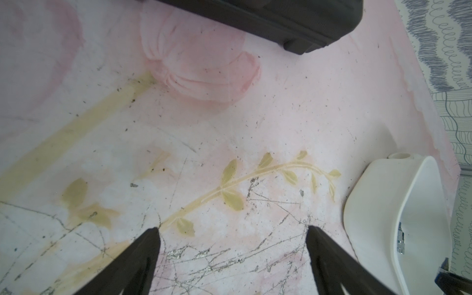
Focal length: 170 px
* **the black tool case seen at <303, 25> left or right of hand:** right
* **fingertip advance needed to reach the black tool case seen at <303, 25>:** 108 mm
